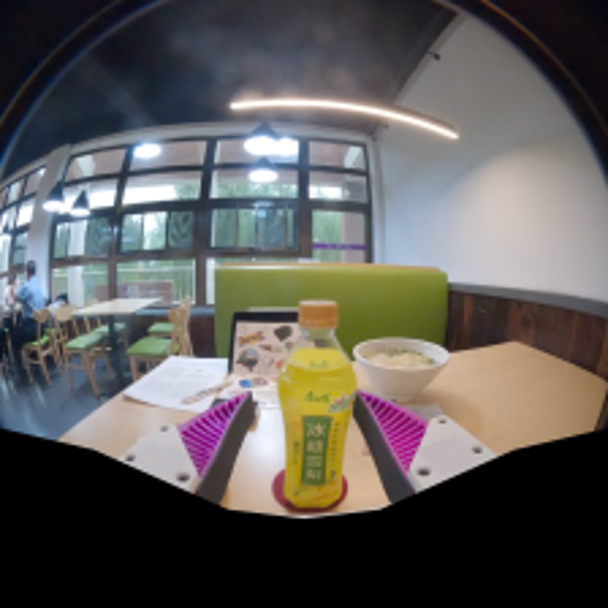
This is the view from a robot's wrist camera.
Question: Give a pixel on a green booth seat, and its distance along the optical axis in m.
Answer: (340,294), 1.38 m

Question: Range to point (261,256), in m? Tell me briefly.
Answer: The depth is 3.00 m.

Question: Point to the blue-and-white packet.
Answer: I can't see the blue-and-white packet here.

